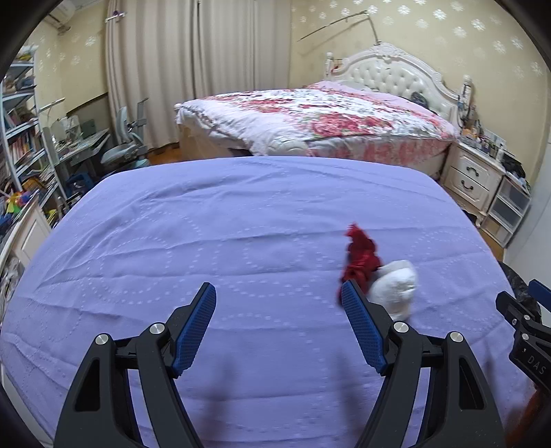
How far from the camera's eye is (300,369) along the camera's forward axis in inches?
4.84

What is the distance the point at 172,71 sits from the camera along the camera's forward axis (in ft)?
5.58

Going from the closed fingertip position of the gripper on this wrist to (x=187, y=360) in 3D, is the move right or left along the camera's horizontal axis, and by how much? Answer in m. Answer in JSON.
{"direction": "left", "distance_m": 0.036}

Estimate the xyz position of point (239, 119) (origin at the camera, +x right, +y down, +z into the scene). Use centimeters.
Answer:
(-12.7, -36.5, 61.0)

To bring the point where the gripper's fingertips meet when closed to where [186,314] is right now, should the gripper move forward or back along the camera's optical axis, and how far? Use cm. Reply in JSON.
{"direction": "back", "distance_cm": 4.6}

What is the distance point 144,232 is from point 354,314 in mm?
250

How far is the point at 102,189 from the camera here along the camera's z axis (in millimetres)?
335

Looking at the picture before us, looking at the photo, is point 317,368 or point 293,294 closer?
point 317,368

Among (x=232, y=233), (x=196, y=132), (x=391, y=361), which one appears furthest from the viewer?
(x=196, y=132)

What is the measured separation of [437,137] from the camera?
0.94 m

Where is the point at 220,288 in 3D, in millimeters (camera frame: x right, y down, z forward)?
(-50, 49, 174)

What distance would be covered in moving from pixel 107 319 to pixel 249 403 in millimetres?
150

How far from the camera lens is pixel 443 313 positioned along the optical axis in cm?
14.1

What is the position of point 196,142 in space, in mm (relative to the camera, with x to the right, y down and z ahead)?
(-615, -664, 1395)

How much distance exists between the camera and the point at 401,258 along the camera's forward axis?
0.19 m

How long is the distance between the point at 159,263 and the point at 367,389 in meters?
0.22

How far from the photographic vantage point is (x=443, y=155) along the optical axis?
3.925 feet

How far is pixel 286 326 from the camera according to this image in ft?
0.49

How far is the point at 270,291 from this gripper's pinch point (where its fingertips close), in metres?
0.05

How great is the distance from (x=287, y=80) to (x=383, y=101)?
1795mm

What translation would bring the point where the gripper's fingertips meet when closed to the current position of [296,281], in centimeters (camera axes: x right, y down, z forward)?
(1.6, 0.8, 5.0)

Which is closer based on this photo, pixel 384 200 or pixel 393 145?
pixel 384 200

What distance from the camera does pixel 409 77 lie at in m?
1.37

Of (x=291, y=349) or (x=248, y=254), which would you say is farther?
(x=248, y=254)

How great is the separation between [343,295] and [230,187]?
0.775ft

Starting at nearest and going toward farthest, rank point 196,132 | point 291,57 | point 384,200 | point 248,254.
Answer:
point 248,254, point 384,200, point 196,132, point 291,57

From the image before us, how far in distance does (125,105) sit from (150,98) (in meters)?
0.32
